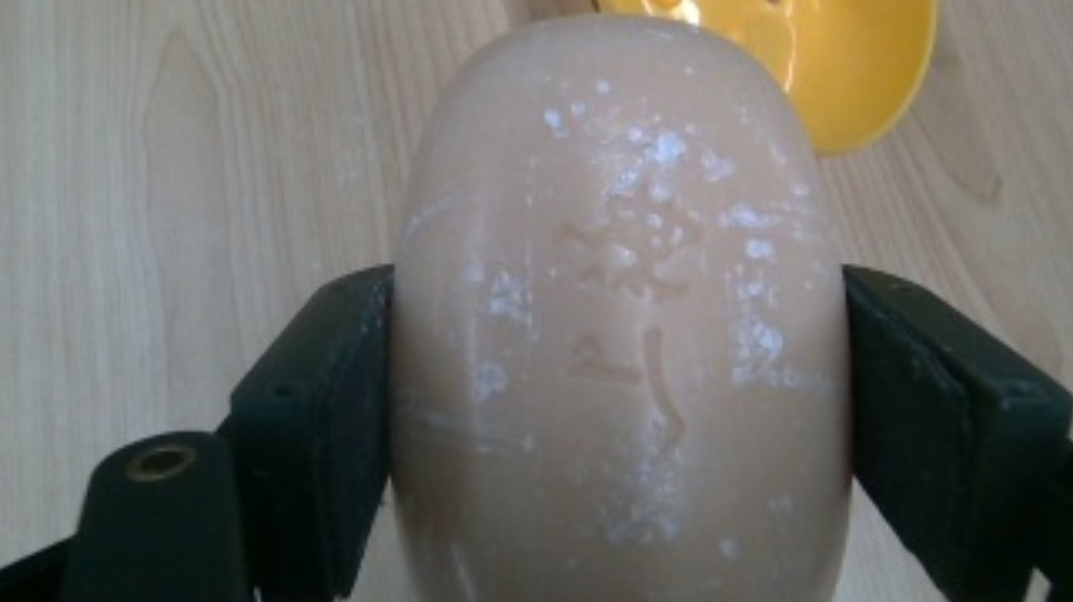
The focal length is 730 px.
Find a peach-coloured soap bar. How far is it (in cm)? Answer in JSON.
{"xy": [620, 332], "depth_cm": 7.1}
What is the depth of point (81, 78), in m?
0.21
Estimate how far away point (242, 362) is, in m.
0.20
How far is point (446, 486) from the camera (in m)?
0.07
